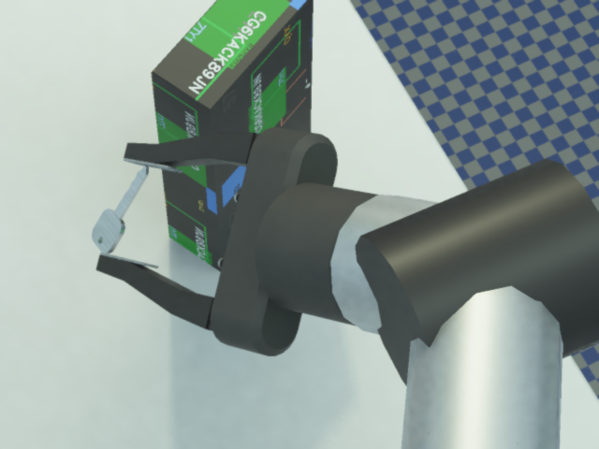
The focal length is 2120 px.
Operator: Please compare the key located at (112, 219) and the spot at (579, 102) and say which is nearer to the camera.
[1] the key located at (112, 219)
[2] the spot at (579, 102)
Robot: [1]
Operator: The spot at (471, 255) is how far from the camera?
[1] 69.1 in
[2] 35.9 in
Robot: [2]
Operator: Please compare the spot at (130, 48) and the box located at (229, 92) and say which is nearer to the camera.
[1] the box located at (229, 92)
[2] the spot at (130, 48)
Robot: [1]
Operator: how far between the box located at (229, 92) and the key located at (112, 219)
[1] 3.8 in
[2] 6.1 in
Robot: [1]
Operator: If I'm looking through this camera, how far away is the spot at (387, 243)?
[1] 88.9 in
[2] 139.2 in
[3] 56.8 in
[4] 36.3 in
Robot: [4]
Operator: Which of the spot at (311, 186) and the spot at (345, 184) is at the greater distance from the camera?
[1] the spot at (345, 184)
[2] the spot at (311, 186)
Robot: [1]
